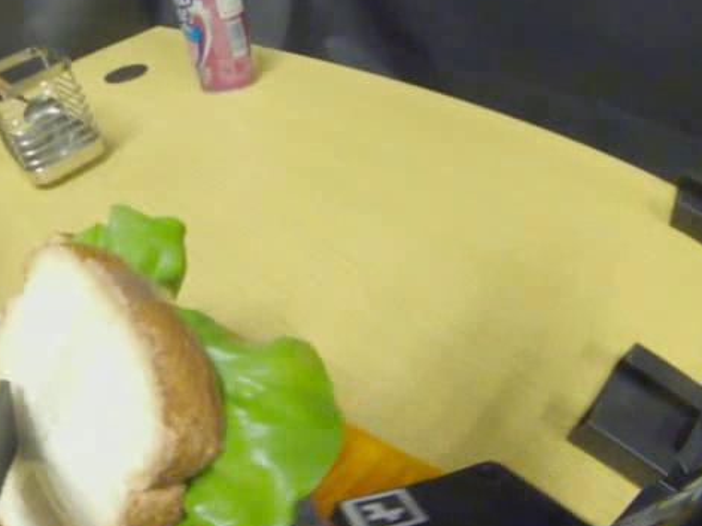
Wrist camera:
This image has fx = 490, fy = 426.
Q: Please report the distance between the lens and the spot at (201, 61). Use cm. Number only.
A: 40.7
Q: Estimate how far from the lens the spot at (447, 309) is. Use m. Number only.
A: 0.257
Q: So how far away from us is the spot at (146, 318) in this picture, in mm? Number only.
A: 99
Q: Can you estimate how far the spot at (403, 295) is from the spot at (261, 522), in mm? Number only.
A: 181
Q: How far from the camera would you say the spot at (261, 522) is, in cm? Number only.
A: 9.0
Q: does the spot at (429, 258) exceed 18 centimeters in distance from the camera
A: Yes.
